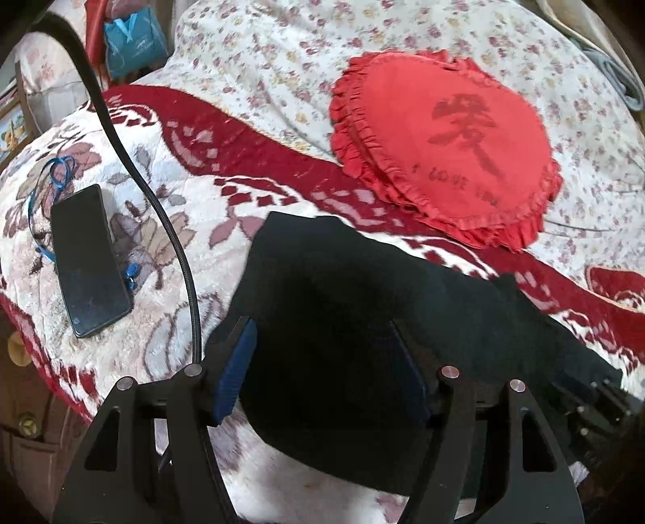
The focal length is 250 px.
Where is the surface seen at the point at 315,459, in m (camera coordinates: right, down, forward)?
(-0.003, 0.142, 0.139)

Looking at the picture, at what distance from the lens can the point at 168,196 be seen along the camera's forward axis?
271mm

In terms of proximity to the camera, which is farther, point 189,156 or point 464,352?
point 189,156

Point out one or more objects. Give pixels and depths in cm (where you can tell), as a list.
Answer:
- floral sheet (282, 61): 37.2 cm
- red ruffled cushion (444, 149): 26.9 cm
- black phone (87, 262)
- black cable (161, 218)
- red-and-white floral blanket (169, 290): 19.1 cm

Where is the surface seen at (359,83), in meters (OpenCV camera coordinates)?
(0.062, -0.275, 0.303)

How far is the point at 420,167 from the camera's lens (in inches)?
11.20

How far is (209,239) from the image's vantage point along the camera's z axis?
0.767 feet

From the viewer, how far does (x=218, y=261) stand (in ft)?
0.715

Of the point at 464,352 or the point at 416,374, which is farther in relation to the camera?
the point at 464,352

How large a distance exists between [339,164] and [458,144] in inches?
7.27

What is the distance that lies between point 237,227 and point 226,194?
0.071m

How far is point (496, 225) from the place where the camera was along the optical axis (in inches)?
11.68

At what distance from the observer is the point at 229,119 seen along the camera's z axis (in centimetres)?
33.7

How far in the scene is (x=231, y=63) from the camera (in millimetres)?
392

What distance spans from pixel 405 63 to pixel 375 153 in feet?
0.605

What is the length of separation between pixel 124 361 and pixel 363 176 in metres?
0.355

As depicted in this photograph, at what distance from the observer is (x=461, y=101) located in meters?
0.257
